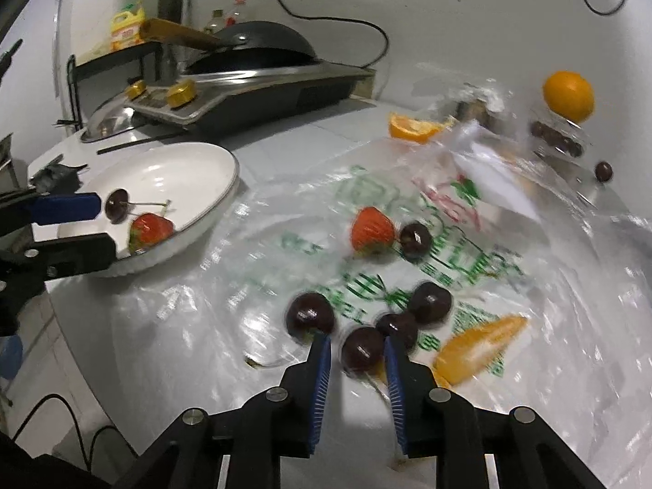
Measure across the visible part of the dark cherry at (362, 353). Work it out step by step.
Physical size ≈ 2.5 cm
Edges: (362, 326), (362, 374)
Size in pixels = 374 - 326 = 48 px
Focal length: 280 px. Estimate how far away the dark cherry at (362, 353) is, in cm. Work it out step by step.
Distance from the camera = focal length · physical size / size in pixels = 280 · 2.5 / 48 = 14.6 cm
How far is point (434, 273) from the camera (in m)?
0.209
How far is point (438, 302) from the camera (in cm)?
16.2
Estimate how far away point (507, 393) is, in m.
0.144
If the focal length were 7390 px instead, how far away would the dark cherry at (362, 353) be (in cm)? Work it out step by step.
Distance from the camera = focal length · physical size / size in pixels = 7390 · 2.5 / 48 = 384.9 cm
